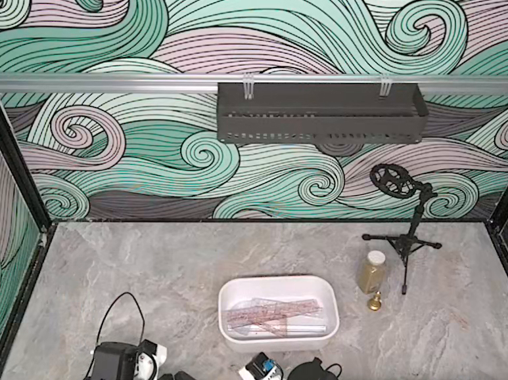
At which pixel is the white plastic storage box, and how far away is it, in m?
(270, 313), 1.039 m
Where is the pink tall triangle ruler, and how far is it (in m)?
(277, 327), 1.026 m
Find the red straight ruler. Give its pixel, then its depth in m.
(259, 310), 1.046 m
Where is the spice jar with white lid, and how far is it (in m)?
(372, 270), 1.032 m
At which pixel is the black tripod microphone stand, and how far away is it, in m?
(397, 181), 0.985 m
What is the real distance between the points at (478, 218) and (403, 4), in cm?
62.4
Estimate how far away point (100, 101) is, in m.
1.024
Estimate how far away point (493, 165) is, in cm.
115.3
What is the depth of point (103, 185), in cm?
117.0
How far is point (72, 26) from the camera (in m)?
0.899
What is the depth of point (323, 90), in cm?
96.0
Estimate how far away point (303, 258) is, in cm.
116.3
